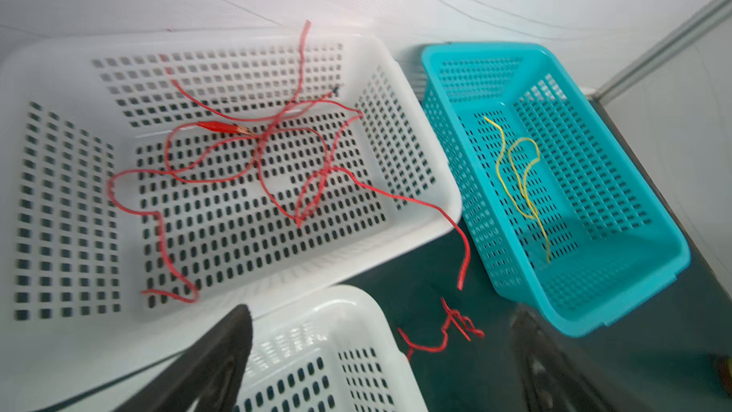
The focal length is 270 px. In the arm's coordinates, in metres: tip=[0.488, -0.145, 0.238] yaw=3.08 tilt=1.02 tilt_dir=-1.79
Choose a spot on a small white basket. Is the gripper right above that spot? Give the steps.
Small white basket: at (327, 366)
Going straight down, the gripper lands at: (326, 332)
Gap right in the picture ≈ 0.008 m
Gap up in the picture ≈ -0.027 m
Picture right, in the arm's axes = (cos(yaw), sin(yaw)) = (cos(3.08), sin(3.08)) = (-0.998, 0.062)
Picture up, in the arm's axes = (-sin(yaw), cos(yaw)) = (-0.062, -0.998)
Move = gap right × picture right + gap up × picture up = 0.008 × (-0.998, 0.062) + (-0.027) × (-0.062, -0.998) = (-0.006, 0.027) m
Target = tip + move = (0.488, -0.145) + (-0.006, 0.027) = (0.482, -0.118) m
Distance to move = √((-0.006)² + 0.027²) = 0.028 m
Lined up (within 0.02 m)? 0.028 ≥ 0.02, so no
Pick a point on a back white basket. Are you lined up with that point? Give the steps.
Back white basket: at (94, 105)
Going straight down, the gripper lands at: (326, 332)
Gap right in the picture ≈ -0.248 m
Gap up in the picture ≈ 0.183 m
Picture right, in the arm's axes = (cos(yaw), sin(yaw)) = (cos(3.08), sin(3.08)) = (-0.998, 0.062)
Picture up, in the arm's axes = (-sin(yaw), cos(yaw)) = (-0.062, -0.998)
Move = gap right × picture right + gap up × picture up = -0.248 × (-0.998, 0.062) + 0.183 × (-0.062, -0.998) = (0.236, -0.198) m
Target = tip + move = (0.488, -0.145) + (0.236, -0.198) = (0.724, -0.343) m
Distance to move = √(0.236² + (-0.198)²) = 0.308 m
Lined up (within 0.02 m)? 0.308 ≥ 0.02, so no
